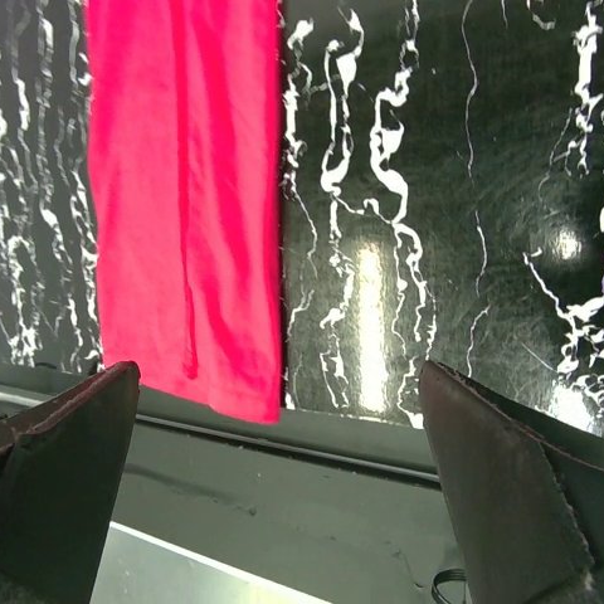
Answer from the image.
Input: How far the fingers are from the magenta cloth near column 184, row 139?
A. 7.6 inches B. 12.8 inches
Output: B
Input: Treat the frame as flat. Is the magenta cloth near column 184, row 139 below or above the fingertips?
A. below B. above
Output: B
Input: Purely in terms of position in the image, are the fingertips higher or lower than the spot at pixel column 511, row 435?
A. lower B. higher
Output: B
